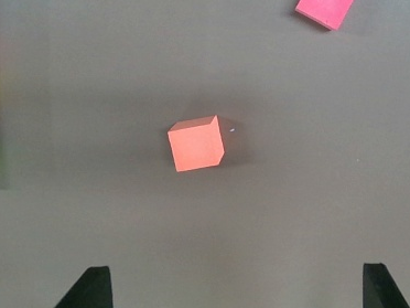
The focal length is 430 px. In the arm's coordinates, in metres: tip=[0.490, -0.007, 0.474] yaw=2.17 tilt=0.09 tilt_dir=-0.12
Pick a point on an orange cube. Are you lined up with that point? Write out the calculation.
Orange cube: at (197, 143)
Where the gripper would land: (274, 97)
Offset right in the image ~ -0.105 m
Offset up in the image ~ -0.056 m
Image right, in the arm's axes = (cos(yaw), sin(yaw)) = (cos(2.17), sin(2.17)) = (-0.564, 0.826)
Image up, in the arm's axes = (-sin(yaw), cos(yaw)) = (-0.826, -0.564)
Move = offset right * image right + offset up * image up = -0.105 * (-0.564, 0.826) + (-0.056) * (-0.826, -0.564) = (0.105, -0.055) m
New position = tip + move = (0.490, -0.007) + (0.105, -0.055) = (0.595, -0.062) m
Length of the move = sqrt(0.105**2 + (-0.055)**2) = 0.119 m
Lined up (within 0.02 m)? 0.119 >= 0.02, so no
